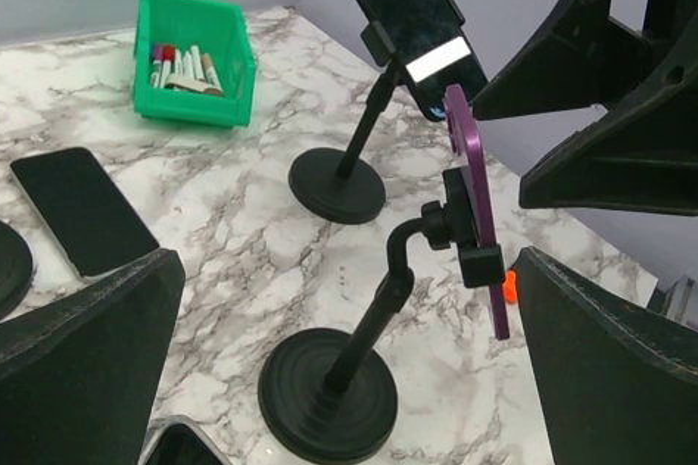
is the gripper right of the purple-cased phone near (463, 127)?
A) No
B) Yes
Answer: A
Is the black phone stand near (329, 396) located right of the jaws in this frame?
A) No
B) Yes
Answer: A
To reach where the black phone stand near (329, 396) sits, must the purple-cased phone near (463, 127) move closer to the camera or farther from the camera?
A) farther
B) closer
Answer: A
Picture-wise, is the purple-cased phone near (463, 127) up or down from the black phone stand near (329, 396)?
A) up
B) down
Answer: A
